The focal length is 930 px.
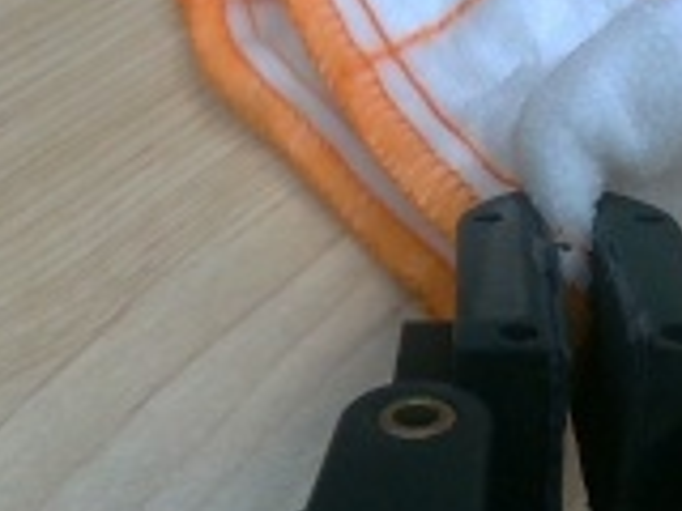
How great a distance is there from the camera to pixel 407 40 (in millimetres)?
142

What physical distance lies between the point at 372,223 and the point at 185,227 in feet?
0.10

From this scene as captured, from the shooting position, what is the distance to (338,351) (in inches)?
5.13

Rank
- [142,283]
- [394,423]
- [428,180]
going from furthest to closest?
1. [142,283]
2. [428,180]
3. [394,423]

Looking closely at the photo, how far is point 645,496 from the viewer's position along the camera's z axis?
0.07 m

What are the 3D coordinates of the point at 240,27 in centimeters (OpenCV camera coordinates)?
(-1.6, -3.8, 15.9)

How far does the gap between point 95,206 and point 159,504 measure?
0.05 meters

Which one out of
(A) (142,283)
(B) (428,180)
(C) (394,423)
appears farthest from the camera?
(A) (142,283)

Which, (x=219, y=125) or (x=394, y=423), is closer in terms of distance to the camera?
(x=394, y=423)

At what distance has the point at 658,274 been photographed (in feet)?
0.27

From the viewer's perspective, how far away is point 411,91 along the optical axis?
133 millimetres

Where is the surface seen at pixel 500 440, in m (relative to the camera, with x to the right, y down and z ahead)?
(0.014, 0.016, 0.077)

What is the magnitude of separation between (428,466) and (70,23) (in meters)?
0.13

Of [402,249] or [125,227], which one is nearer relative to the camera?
[402,249]

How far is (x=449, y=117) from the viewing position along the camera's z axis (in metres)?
0.13

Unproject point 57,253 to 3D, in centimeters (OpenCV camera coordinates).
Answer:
(-4.2, 0.0, 14.8)

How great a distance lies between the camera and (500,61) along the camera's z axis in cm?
13.1

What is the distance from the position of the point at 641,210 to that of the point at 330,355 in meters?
0.05

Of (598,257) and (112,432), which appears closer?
(598,257)

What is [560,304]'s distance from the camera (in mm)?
87

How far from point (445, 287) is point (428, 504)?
0.195 ft

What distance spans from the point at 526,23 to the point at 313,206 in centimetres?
4.2

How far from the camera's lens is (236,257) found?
0.462ft
